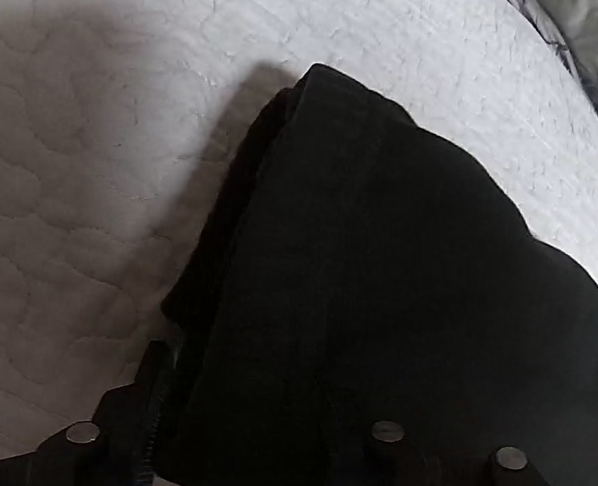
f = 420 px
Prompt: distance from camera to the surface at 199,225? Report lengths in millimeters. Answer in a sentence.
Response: From the lens, the surface at 199,225 is about 143 millimeters away.

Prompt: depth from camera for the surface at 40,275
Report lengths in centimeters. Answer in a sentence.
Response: Relative to the camera, the surface at 40,275 sits at a depth of 11.5 centimeters.

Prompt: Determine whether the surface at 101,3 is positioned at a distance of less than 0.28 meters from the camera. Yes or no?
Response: yes

